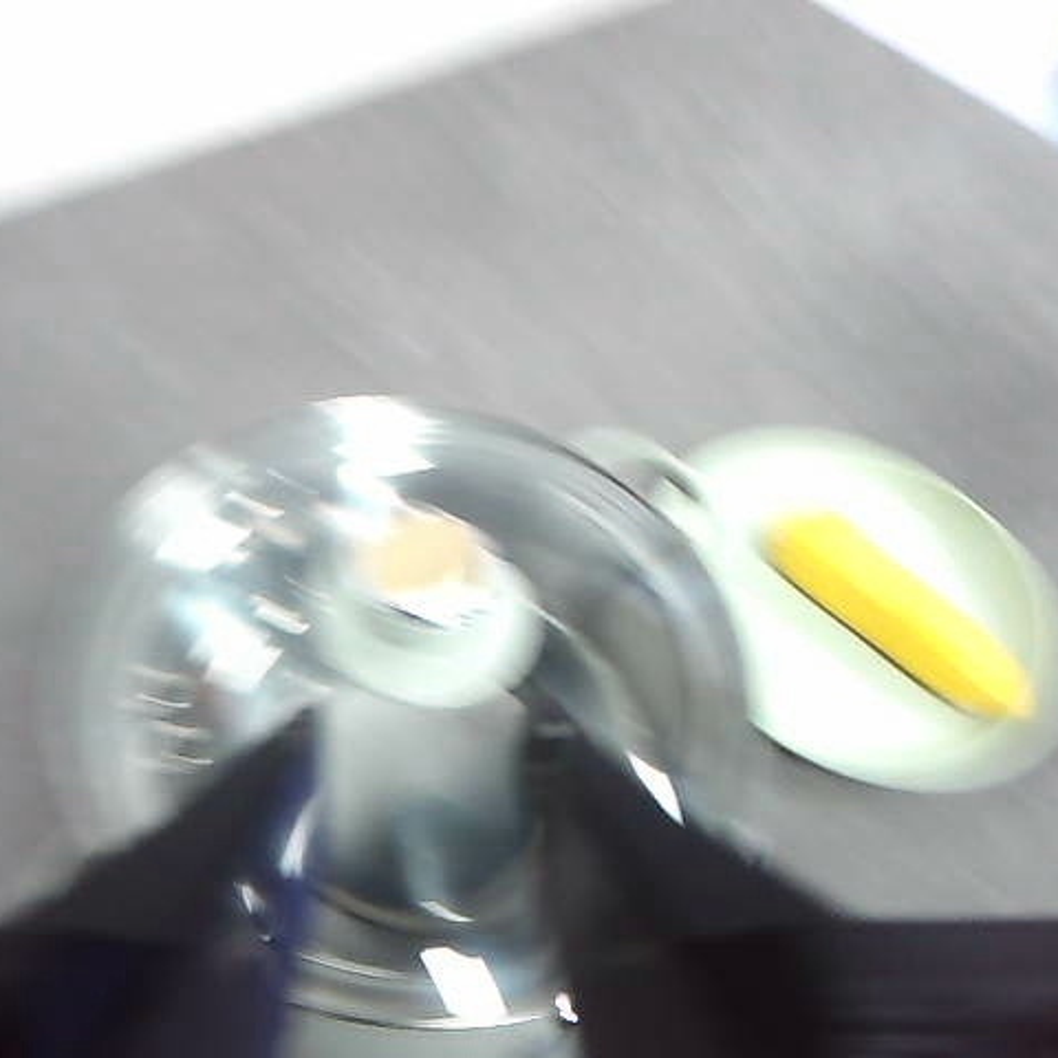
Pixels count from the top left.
Q1. Would a block dropped immediately to the image-right of the lid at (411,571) crowd the space between the lid and the yellow corn?
A1. yes

Q2. Which side of the lid, right or left in the camera view, faces away from the yellow corn?
A2. left

